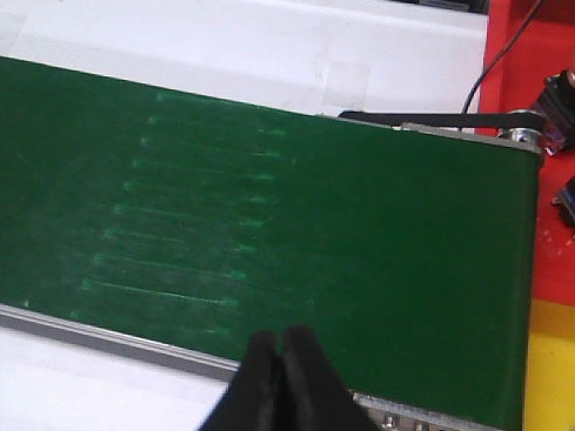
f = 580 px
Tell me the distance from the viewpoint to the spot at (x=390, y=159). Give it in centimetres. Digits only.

32

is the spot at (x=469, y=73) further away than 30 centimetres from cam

Yes.

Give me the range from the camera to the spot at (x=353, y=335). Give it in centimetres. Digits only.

28

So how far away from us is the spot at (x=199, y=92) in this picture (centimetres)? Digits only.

43

